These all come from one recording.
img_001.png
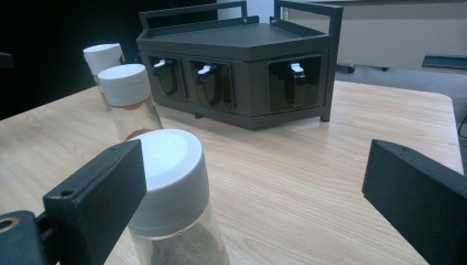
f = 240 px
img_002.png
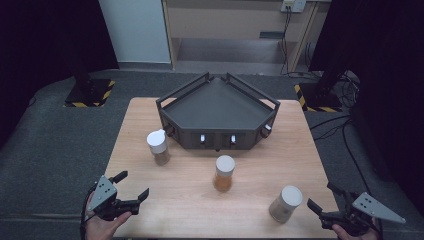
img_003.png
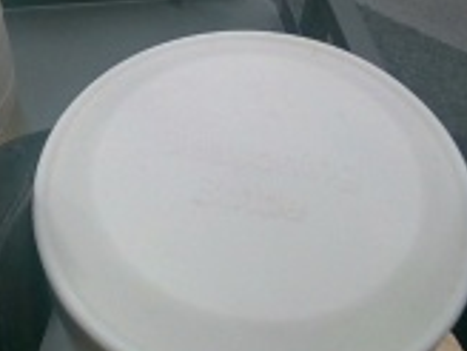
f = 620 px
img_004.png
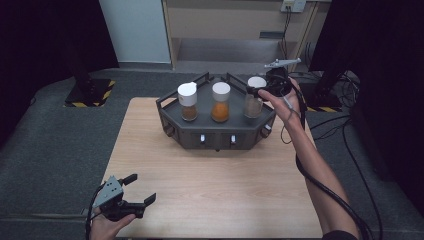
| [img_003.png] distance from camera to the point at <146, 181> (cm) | 8.4 |
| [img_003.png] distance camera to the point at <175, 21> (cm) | 39.6 |
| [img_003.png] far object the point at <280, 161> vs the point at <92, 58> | point at <92, 58> |
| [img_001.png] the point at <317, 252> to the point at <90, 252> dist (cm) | 23.9 |
